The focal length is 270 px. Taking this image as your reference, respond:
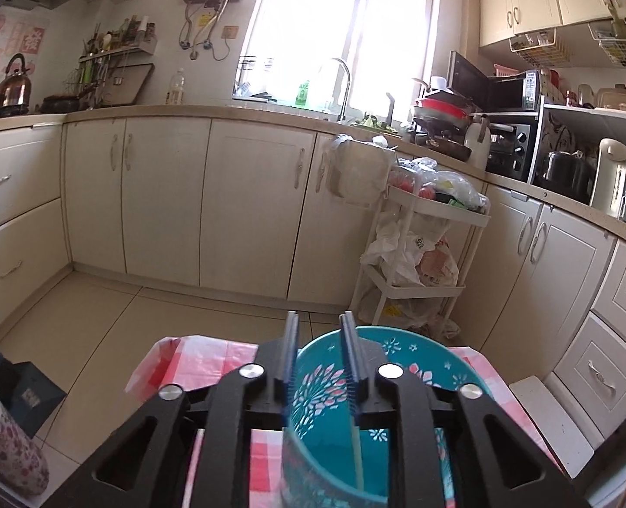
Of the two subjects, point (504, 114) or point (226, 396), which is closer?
point (226, 396)

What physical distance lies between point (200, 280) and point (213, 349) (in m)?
0.796

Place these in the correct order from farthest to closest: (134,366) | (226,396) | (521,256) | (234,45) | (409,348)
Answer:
1. (234,45)
2. (521,256)
3. (134,366)
4. (409,348)
5. (226,396)

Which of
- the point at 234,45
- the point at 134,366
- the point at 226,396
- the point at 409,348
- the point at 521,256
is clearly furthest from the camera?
the point at 234,45

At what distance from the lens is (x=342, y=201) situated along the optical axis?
94.3 cm

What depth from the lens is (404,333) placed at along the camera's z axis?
184mm

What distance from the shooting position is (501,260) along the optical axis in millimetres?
845

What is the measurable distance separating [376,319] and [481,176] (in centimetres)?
76.4

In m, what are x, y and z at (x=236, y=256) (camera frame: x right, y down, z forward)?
(-0.297, 0.009, 1.011)

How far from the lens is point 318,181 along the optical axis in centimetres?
91.6

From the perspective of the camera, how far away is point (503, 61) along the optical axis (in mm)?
1005

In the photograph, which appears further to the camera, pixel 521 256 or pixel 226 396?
pixel 521 256

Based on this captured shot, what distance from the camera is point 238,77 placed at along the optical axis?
1209mm

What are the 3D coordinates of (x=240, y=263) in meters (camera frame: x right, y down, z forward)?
(-0.287, 0.038, 1.026)

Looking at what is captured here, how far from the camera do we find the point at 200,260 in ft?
3.301

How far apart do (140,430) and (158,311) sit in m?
1.086

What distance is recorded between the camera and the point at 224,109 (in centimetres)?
78.7

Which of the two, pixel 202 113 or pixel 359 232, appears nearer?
pixel 202 113

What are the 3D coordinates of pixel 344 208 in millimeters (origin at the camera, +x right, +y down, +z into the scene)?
(114, -165, 951)

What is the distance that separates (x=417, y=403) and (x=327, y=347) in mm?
109

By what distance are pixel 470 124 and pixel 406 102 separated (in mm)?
476

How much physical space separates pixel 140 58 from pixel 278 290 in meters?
1.543

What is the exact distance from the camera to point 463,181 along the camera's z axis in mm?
687
